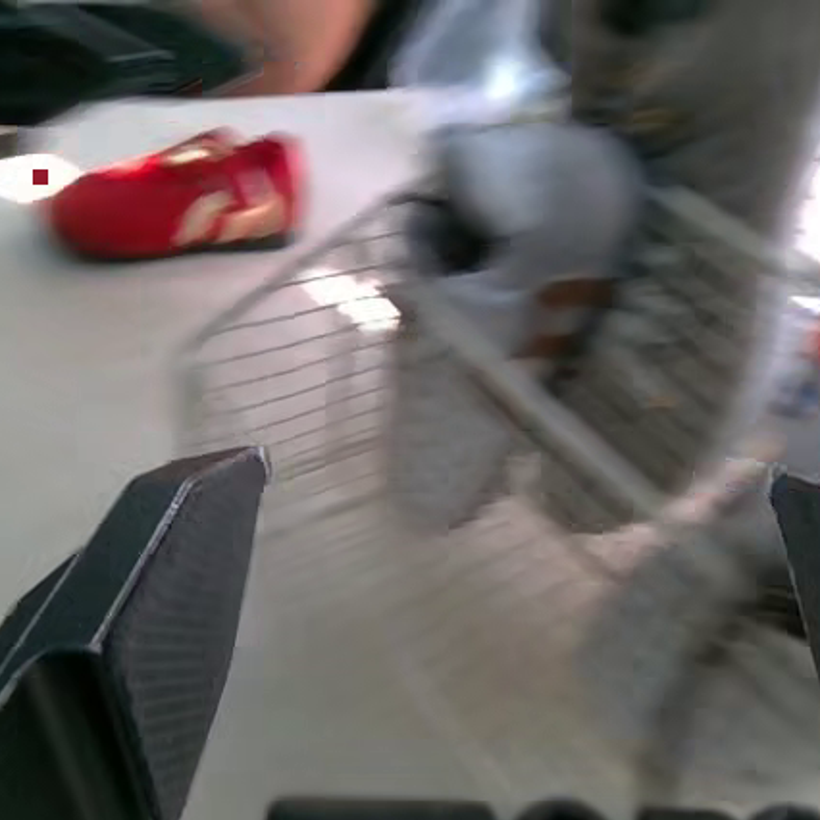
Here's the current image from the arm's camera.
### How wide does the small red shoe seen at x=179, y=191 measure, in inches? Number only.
2.4

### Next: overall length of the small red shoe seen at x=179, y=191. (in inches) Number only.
5.9

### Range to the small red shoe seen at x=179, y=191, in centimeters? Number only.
43.4

